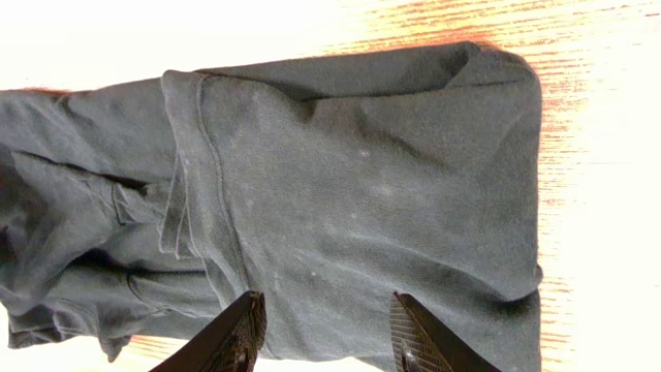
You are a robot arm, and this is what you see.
depth of the spot at (226, 107)
A rough figure will do. Answer in a sentence.
The camera is 6 inches from the spot at (226, 107).

Give me the range from the camera to the spot at (351, 227). A rough figure will do. Tell me briefly.
About 6 inches from the camera.

The spot at (167, 355) and the spot at (407, 34): which is further from the camera? Answer in a sentence.
The spot at (167, 355) is the farther one.

Which is at a greater distance from the camera, the spot at (31, 177) or the spot at (584, 352)? Answer in a sentence.
The spot at (31, 177) is the farther one.

Distance of the spot at (226, 107) relative to the spot at (43, 204)? A rough figure will do. Tell me briefly.
About 6 inches apart.

Can you tell how far the spot at (43, 204) is from the camera? A rough figure will do. Answer in a sentence.
I'd say 8 inches.

